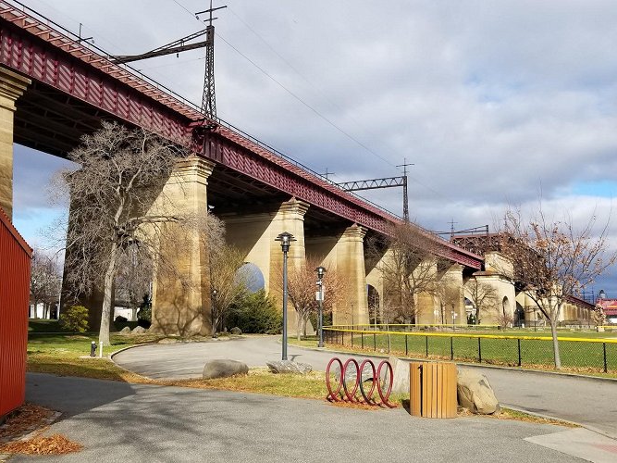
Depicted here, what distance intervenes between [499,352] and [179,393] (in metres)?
20.0

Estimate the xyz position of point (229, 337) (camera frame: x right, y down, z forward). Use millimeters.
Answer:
(-6402, 8623, 46485)

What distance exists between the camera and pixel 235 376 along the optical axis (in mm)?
17468

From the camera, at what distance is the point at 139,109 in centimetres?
3736

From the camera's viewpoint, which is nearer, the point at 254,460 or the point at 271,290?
the point at 254,460

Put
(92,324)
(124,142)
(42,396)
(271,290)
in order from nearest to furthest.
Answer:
1. (42,396)
2. (124,142)
3. (92,324)
4. (271,290)

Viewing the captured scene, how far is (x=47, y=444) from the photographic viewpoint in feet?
26.7

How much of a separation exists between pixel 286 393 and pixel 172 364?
9.82m

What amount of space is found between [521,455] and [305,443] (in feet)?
10.5

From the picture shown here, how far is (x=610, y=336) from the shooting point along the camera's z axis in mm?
53677

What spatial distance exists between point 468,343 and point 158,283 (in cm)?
2313

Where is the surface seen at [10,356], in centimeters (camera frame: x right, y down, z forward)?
(-517, 216, 989)

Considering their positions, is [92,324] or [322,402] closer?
[322,402]

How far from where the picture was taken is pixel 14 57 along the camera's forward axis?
28.1 metres

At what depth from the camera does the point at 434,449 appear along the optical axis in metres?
8.68

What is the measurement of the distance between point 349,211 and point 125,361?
48.8m

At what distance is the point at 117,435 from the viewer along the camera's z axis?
8.96m

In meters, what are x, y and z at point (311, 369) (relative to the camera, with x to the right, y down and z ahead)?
(0.09, 4.55, 18.95)

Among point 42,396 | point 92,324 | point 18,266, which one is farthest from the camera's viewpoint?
point 92,324

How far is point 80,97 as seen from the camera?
32.3 meters

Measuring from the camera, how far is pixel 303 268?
2200 inches

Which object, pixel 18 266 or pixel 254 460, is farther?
pixel 18 266

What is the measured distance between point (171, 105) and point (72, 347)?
1837cm
